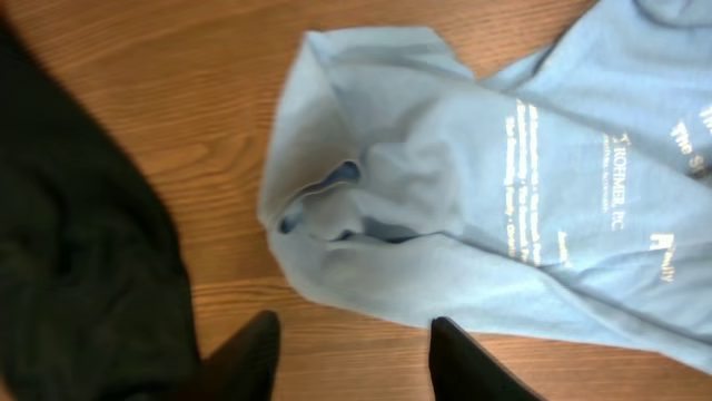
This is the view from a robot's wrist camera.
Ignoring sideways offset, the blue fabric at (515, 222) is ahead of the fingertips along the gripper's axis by seventeen centimetres.
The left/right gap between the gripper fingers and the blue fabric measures twelve centimetres right.
